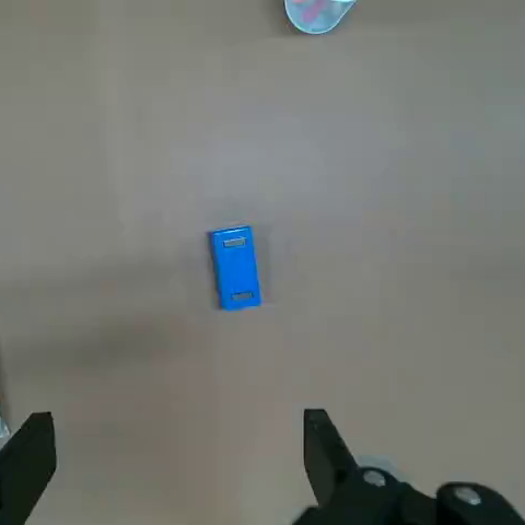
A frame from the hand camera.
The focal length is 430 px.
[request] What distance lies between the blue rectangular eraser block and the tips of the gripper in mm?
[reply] roughly 412 millimetres
